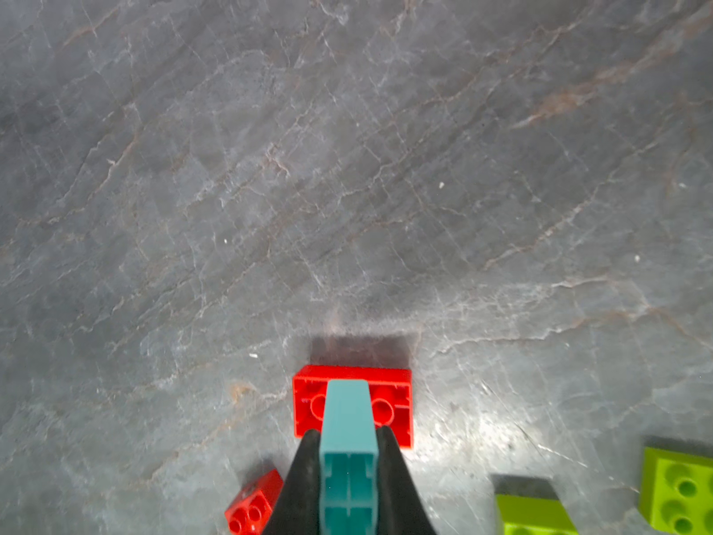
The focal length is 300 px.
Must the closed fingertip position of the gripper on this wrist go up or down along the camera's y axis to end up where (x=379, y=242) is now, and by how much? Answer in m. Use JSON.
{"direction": "up", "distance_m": 0.064}

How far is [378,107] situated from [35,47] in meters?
0.272

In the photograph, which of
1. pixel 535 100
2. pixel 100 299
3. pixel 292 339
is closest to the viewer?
pixel 535 100

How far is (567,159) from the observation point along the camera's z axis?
0.152 meters

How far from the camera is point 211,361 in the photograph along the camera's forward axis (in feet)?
0.651

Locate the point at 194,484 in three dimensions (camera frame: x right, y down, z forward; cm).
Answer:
(-11.3, 14.1, 20.5)

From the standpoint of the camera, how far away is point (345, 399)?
0.098 m

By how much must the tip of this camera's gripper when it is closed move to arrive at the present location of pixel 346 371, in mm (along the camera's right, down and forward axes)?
(-4, 6, 78)

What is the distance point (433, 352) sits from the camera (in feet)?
0.554

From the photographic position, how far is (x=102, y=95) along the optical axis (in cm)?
20.8

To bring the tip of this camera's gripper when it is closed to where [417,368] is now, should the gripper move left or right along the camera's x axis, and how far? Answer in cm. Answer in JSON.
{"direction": "right", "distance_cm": 3.7}

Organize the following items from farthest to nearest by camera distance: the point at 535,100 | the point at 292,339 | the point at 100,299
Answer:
the point at 100,299
the point at 292,339
the point at 535,100

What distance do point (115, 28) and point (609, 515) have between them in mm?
406

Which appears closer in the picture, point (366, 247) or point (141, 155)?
point (366, 247)

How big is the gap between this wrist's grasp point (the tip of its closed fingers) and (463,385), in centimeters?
9.4

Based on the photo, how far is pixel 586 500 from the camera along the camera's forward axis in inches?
6.16

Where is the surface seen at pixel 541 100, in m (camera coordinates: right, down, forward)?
(0.093, -0.078, 0.153)

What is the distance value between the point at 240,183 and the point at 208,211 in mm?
29

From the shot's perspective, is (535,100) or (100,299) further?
(100,299)

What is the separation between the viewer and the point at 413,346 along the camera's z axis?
6.73 inches

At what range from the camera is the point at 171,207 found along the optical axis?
20.0 centimetres

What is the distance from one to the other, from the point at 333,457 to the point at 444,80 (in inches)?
6.75

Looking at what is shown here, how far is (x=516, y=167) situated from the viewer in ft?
0.513

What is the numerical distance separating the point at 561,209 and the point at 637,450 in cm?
11.6

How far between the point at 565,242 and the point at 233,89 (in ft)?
0.684

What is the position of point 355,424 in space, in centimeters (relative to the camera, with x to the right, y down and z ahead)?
(0.0, 4.1, 8.5)

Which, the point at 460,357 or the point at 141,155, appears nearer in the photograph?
the point at 460,357
